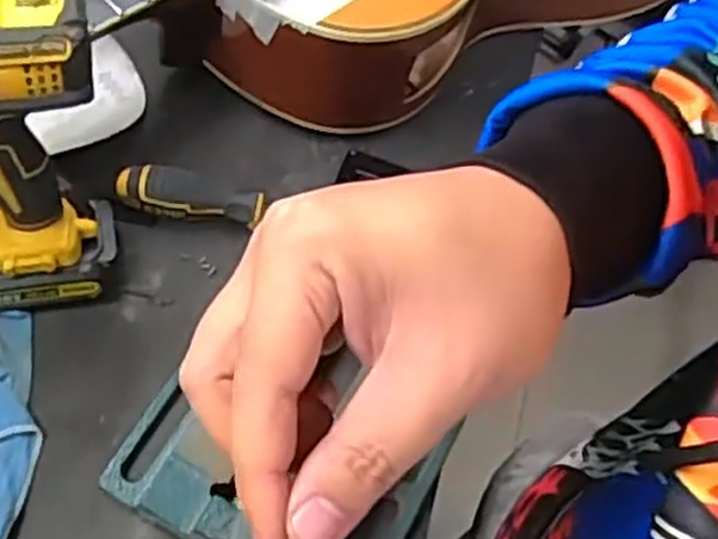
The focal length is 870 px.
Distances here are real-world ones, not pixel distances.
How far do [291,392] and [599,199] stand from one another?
0.113 metres

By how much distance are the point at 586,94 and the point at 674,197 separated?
0.041 m

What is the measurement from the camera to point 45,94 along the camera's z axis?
16.18 inches

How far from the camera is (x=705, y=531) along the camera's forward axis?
0.857 feet

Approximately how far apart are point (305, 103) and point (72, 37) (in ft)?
0.763

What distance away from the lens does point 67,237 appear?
1.665 ft

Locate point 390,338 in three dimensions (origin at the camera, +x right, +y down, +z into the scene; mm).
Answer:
(7, 18, 231)

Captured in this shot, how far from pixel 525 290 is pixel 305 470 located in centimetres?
7.4

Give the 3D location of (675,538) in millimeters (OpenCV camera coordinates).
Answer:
(88, 76, 263)

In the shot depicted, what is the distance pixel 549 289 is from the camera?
0.242m

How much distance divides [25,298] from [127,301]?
0.064 metres

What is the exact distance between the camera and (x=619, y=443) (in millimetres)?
355

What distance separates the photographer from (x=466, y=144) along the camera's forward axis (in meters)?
0.666

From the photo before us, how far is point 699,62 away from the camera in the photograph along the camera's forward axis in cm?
30.7

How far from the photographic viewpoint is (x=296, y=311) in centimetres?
22.8

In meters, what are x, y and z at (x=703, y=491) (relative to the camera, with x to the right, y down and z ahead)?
(0.098, 0.064, 0.269)

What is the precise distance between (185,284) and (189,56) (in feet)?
0.553

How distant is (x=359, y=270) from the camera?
0.753 ft
